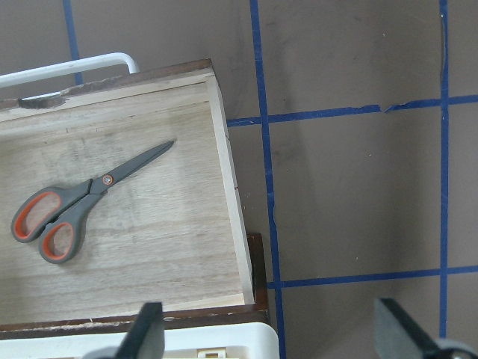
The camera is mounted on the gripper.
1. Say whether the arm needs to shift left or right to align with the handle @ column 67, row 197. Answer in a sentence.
The side of the gripper that the handle @ column 67, row 197 is on is the left.
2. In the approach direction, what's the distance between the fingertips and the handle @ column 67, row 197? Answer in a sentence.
The remaining forward travel before the fingers are even with the handle @ column 67, row 197 is 20.8 cm.
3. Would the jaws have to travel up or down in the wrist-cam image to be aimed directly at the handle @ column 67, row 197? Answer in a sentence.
In the gripper's camera frame, the direction toward the handle @ column 67, row 197 is up.
